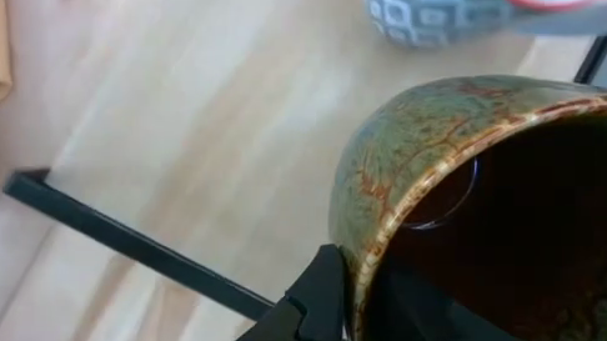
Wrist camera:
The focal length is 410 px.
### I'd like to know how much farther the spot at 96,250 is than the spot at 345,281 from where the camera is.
28.2 centimetres

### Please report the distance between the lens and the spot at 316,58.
26.4 centimetres

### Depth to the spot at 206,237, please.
24.8 centimetres

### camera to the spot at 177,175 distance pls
24.3 centimetres

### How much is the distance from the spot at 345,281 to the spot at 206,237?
17.8 centimetres

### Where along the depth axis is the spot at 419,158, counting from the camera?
8.4 centimetres

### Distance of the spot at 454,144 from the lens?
7.8 centimetres

